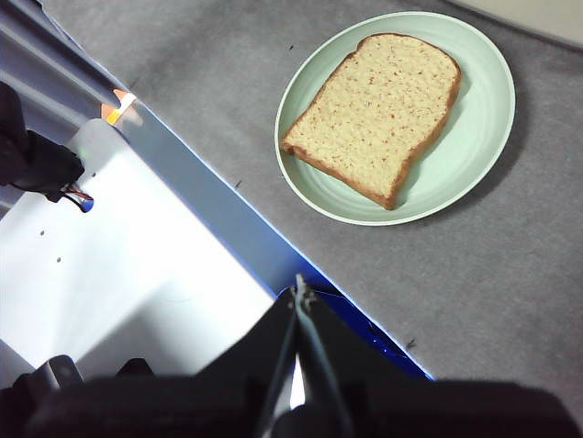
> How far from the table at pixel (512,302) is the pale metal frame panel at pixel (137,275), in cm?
around 33.5 centimeters
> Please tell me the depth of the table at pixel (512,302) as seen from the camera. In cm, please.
around 29.0 centimeters
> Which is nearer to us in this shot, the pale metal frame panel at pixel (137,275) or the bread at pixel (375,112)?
the bread
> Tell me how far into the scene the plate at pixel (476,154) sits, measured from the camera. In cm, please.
around 32.5 centimeters
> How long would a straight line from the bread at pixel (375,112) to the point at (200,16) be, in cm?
around 28.4 centimeters
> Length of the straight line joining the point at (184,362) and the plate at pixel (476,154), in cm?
around 30.3 centimeters
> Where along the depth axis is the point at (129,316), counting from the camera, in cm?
around 40.7 centimeters
